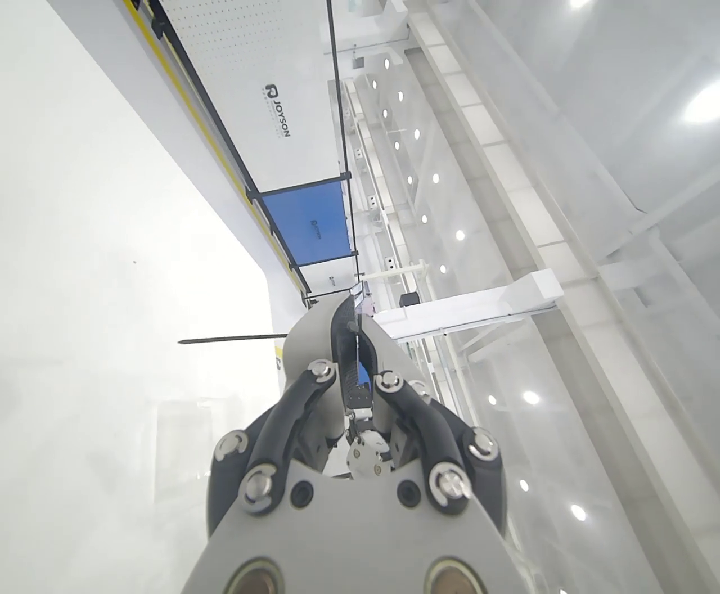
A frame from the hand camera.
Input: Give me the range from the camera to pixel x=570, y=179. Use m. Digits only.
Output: 2.348
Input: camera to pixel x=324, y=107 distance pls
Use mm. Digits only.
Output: 1966
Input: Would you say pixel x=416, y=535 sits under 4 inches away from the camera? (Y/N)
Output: Y
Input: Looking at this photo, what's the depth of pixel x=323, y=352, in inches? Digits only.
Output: 4.1
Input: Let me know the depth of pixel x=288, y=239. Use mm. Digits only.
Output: 3182
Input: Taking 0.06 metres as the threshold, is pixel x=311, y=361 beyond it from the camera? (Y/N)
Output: Y
